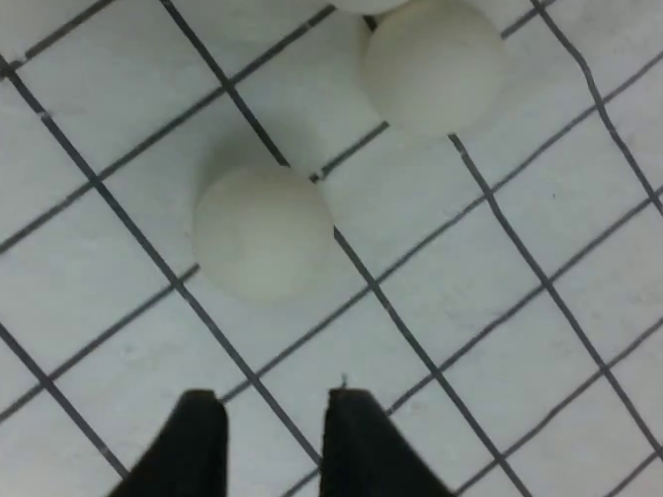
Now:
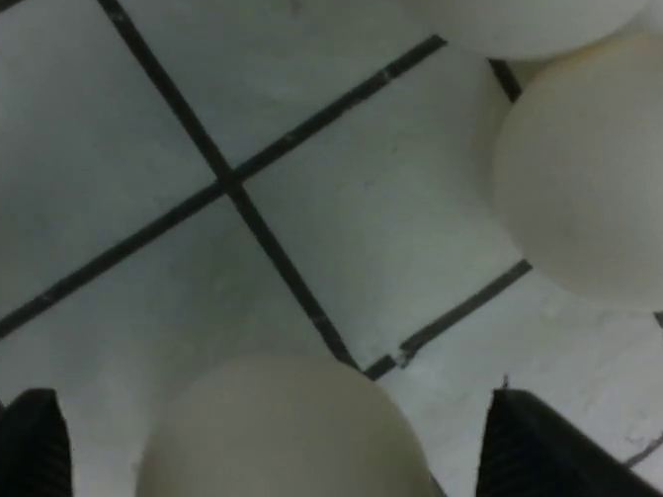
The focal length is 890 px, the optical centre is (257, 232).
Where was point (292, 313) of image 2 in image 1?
[264, 154]
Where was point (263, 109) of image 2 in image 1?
[242, 46]
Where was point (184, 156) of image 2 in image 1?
[203, 73]
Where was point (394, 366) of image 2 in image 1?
[319, 179]
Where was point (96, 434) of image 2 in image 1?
[167, 218]
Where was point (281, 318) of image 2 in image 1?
[258, 156]
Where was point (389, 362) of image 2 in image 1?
[316, 176]
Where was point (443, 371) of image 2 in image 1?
[345, 182]
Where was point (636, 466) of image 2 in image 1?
[453, 229]
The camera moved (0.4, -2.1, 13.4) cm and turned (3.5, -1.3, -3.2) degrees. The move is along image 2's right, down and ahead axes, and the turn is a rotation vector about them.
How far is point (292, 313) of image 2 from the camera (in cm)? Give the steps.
Match in image 1: (264, 154)
Lens distortion: small
With the camera's turn undone = (264, 154) rotated by (-3.5, 1.3, 3.2) degrees = (287, 210)
Shift in y = 210 − 313 = -103 px
Pixels from centre = 210 − 232 = -22 px
Depth = (focal length × move down − pixels from centre × move ahead) / shift = (890 × (-2.1) − (-22) × 13.4) / (-103) = (-1869 − (-294.8)) / (-103) = -1574.2 / (-103) = 15.3 cm
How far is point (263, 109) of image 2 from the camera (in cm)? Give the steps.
Match in image 1: (242, 46)
Lens distortion: small
With the camera's turn undone = (242, 46) rotated by (-3.5, 1.3, 3.2) degrees = (271, 102)
Shift in x = 271 − 263 = 8 px, too small to triangulate
Depth by eye ≈ 14.3 cm
